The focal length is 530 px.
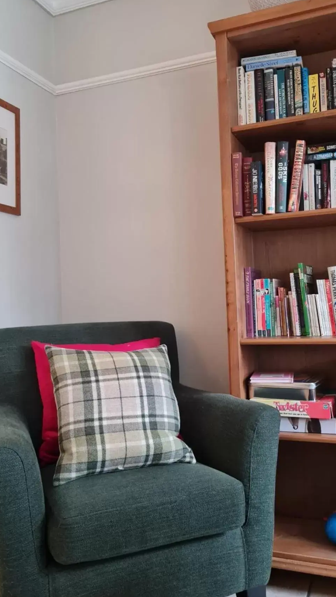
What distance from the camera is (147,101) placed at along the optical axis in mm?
2433

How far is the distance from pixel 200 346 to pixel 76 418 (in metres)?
0.84

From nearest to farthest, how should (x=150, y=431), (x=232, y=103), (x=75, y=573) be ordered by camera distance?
(x=75, y=573)
(x=150, y=431)
(x=232, y=103)

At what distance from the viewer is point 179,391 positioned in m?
2.03

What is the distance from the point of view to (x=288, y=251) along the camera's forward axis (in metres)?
2.12

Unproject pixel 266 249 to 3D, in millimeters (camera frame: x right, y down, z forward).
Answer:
(403, -200, 2156)

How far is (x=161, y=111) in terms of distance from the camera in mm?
2403

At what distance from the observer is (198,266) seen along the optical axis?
2.32m

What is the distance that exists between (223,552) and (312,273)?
3.50ft

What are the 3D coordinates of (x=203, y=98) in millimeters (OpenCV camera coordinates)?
(155, -878, 2316)

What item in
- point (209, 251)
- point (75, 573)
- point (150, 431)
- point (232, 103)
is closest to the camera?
point (75, 573)

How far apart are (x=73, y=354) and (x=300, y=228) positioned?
3.33 feet

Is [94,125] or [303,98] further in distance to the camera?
[94,125]

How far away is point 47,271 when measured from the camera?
2495mm

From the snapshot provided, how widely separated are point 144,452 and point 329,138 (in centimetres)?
136

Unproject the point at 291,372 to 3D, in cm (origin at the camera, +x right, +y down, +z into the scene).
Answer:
(48, 28, 205)

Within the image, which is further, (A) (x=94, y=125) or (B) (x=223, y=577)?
(A) (x=94, y=125)

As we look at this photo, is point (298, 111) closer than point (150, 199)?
Yes

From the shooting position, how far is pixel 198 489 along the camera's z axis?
1420 mm

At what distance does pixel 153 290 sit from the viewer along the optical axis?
2.40 meters

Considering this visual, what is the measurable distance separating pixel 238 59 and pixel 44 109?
39.6 inches

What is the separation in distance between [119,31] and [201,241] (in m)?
1.10

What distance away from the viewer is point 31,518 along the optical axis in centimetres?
130
